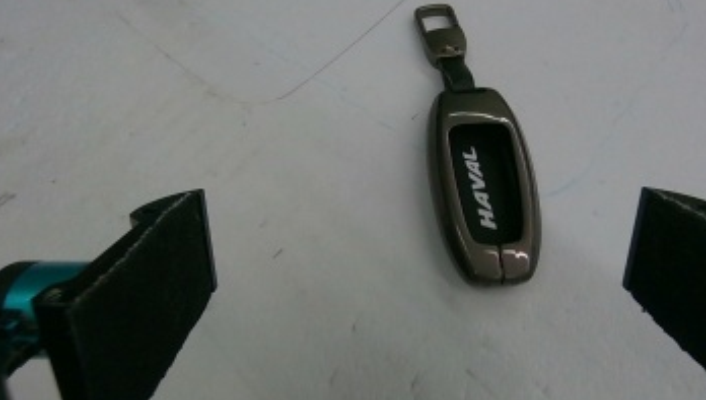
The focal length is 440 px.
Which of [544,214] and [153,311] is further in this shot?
[544,214]

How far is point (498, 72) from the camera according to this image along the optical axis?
0.702ft

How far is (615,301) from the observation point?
6.30 inches

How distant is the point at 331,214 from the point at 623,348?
11.9 cm

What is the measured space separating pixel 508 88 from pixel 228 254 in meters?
0.149

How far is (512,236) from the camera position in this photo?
158 mm

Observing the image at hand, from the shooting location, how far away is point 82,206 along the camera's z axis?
0.638ft

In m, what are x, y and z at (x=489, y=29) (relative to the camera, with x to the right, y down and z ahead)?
(0.073, -0.090, 0.228)

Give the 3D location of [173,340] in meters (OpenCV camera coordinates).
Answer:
(-0.031, 0.024, 0.078)

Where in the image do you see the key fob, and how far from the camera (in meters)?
(485,193), 0.169 meters

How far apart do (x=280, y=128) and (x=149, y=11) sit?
0.120 meters

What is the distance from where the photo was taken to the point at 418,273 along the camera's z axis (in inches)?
6.71

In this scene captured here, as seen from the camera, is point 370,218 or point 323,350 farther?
point 370,218

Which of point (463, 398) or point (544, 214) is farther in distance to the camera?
point (544, 214)

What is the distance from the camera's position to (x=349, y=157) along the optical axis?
7.74 inches

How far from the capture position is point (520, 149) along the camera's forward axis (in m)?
0.171

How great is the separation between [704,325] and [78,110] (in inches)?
9.95

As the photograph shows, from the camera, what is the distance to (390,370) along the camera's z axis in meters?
0.155
